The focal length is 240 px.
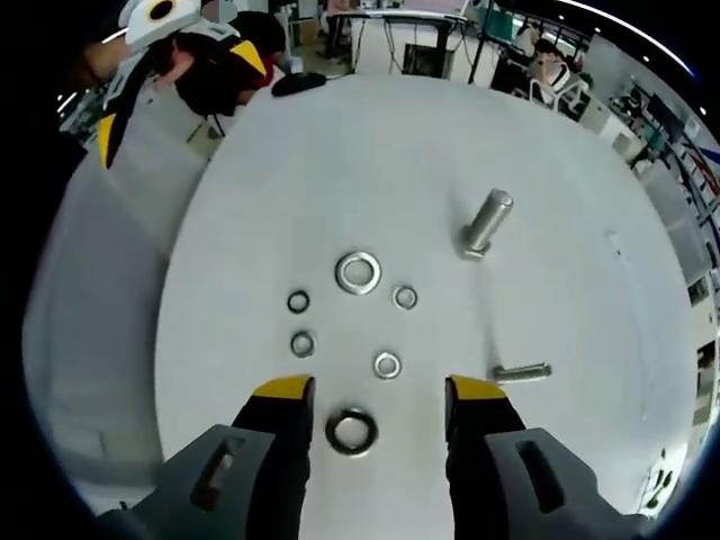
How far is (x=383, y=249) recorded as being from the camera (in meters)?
0.197

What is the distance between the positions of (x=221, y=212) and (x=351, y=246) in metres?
0.153

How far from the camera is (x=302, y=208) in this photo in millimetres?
215

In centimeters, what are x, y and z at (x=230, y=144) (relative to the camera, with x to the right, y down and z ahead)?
(-20.9, -19.7, 27.4)

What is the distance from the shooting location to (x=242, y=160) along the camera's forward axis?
0.253 m

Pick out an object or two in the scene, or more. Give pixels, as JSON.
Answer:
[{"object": "large silver ring washer", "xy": [351, 430]}]

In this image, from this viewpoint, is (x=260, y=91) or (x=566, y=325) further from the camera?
(x=260, y=91)

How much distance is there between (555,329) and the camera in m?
0.167

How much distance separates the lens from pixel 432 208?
21.8 cm

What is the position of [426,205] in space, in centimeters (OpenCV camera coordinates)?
(5.6, -6.8, 21.9)

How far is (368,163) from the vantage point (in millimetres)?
244

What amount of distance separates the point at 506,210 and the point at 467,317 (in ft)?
0.283

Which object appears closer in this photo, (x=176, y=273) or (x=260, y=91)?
(x=176, y=273)

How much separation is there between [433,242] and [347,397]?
0.143 meters

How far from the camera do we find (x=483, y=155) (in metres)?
0.263

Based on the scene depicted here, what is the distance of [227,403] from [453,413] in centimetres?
16.2

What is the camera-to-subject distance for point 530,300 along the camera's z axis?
0.179 meters

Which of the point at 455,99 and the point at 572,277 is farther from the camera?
the point at 455,99
